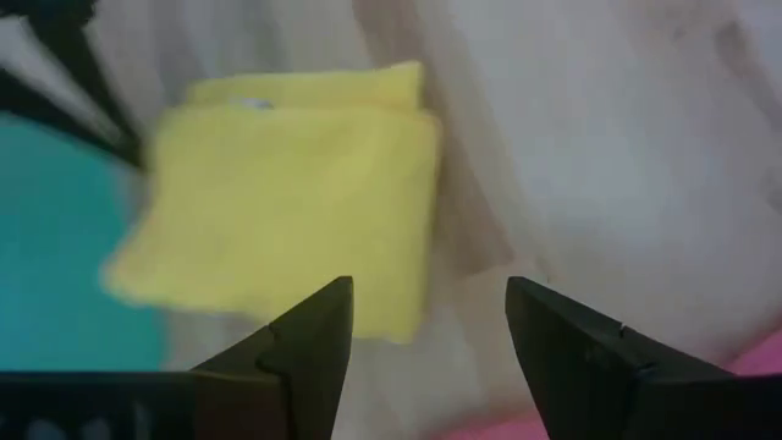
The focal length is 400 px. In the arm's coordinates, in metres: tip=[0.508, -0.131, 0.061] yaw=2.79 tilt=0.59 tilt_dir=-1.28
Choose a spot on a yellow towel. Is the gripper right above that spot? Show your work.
Yellow towel: at (291, 203)
Going straight down, the gripper lands at: (473, 280)
Error right in the image ≈ -0.068 m
Error up in the image ≈ 0.032 m
Image right, in the arm's axes = (cos(yaw), sin(yaw)) = (cos(2.79), sin(2.79)) = (-0.939, 0.344)
Image up, in the arm's axes = (-sin(yaw), cos(yaw)) = (-0.344, -0.939)
Move = error right * image right + error up * image up = -0.068 * (-0.939, 0.344) + 0.032 * (-0.344, -0.939) = (0.053, -0.053) m
Goal = tip + move = (0.508, -0.131) + (0.053, -0.053) = (0.561, -0.184) m
Length of the move = sqrt(0.053^2 + (-0.053)^2) = 0.075 m
Lined up (within 0.02 m)? 0.075 >= 0.02, so no
